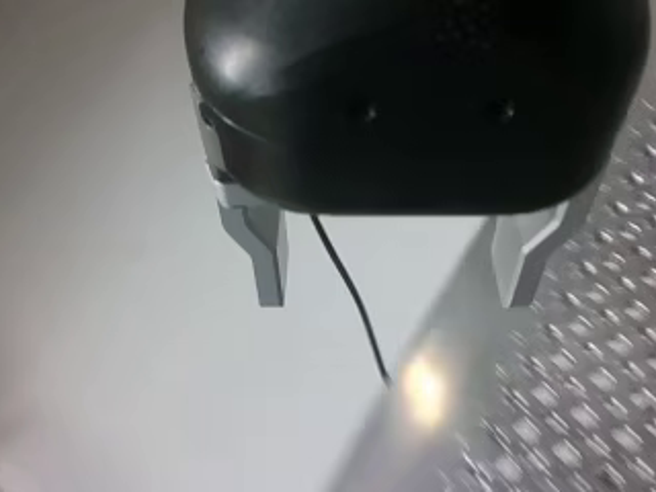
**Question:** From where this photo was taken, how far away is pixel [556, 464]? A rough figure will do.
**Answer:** About 289mm.

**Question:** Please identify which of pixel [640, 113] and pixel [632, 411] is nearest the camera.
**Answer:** Pixel [632, 411].

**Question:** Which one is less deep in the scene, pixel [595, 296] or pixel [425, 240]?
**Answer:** Pixel [595, 296].

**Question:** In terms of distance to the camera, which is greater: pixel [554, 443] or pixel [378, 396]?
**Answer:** Pixel [378, 396].

